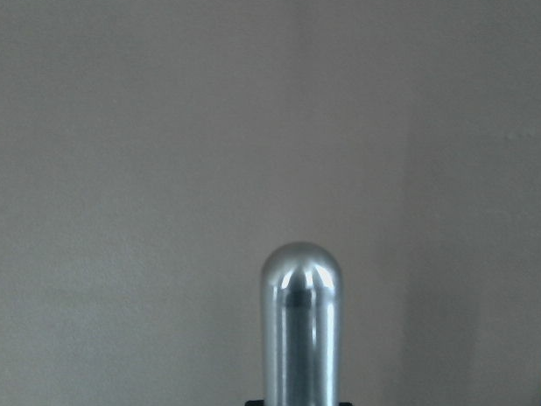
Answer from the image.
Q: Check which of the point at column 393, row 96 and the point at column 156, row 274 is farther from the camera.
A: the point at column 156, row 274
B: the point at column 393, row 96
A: A
